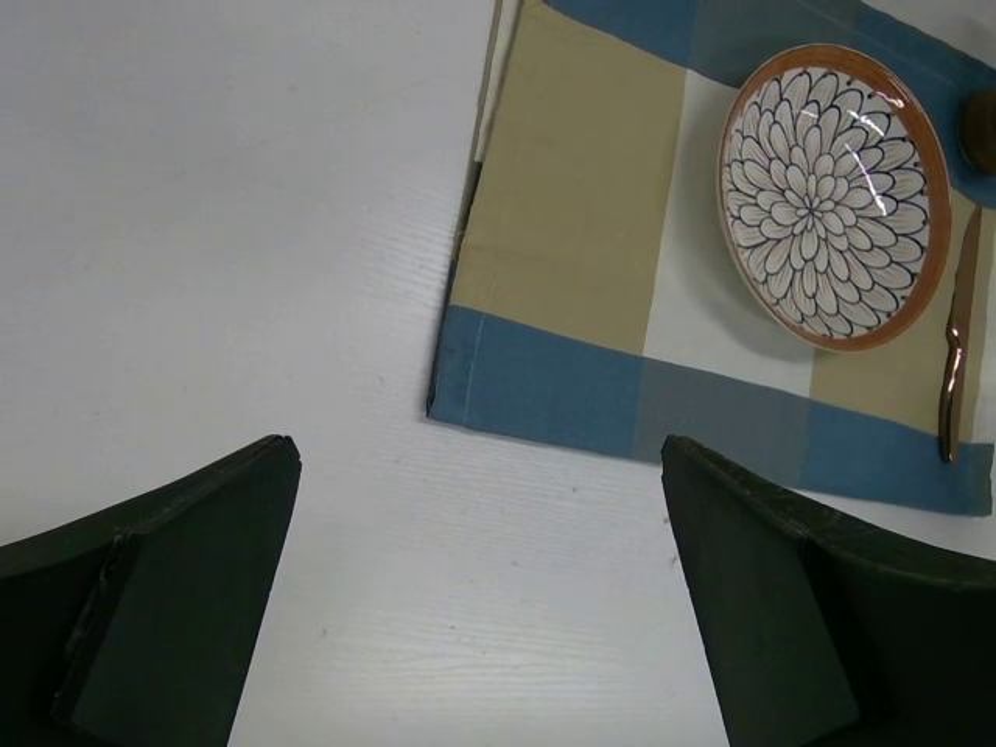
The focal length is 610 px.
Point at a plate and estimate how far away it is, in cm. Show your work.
Pixel: (834, 193)
Endpoints: (834, 47), (834, 349)
Size in the image = 349 − 47 = 302 px
True size ≈ 20.5 cm
Depth = focal length × true size / size in the image = 610 × 20.5 / 302 = 41.4 cm
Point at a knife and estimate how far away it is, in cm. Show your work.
Pixel: (959, 322)
Endpoints: (944, 459), (970, 218)
Size in the image = √((970 − 944)² + (459 − 218)²) = 242 px
True size ≈ 19.8 cm
Depth = focal length × true size / size in the image = 610 × 19.8 / 242 = 49.9 cm
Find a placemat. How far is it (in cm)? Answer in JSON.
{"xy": [603, 330], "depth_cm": 37.8}
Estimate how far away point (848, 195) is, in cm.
44.1
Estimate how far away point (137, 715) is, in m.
0.085
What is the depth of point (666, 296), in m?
0.394
